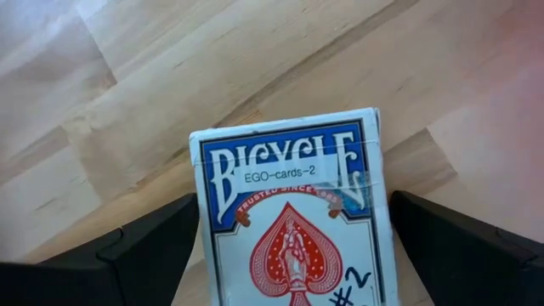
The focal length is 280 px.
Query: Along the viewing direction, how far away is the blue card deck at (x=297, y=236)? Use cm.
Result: roughly 9 centimeters
